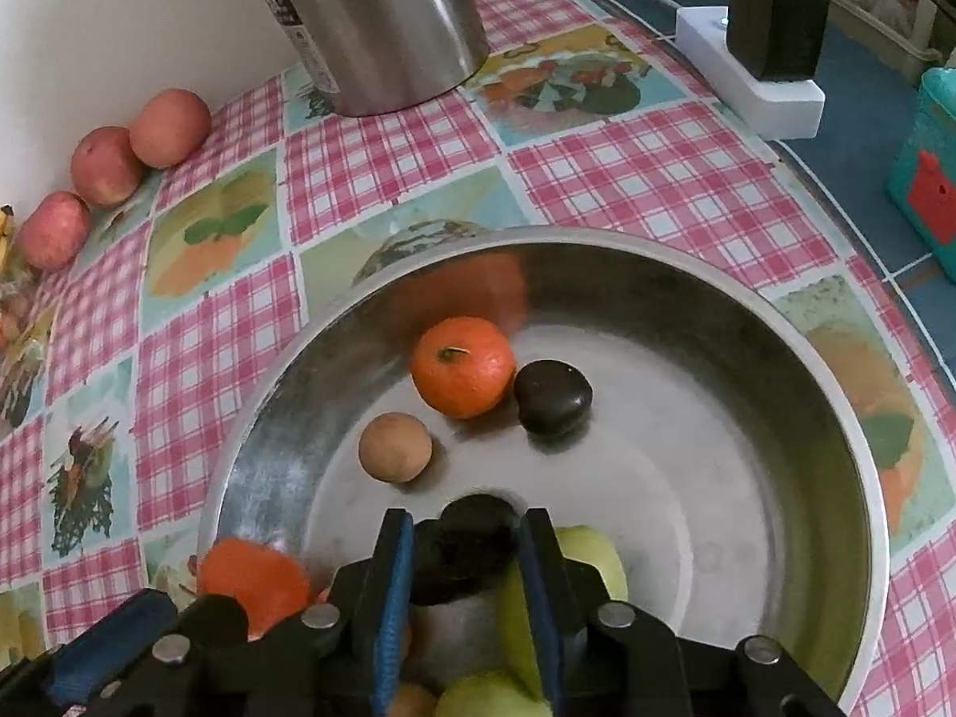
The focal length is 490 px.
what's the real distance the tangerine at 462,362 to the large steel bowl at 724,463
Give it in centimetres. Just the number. 9.7
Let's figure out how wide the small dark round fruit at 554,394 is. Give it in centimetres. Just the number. 2.6
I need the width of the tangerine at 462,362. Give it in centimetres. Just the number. 3.5
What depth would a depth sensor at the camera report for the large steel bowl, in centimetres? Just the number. 15.1
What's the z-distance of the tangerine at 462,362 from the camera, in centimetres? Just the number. 16.2
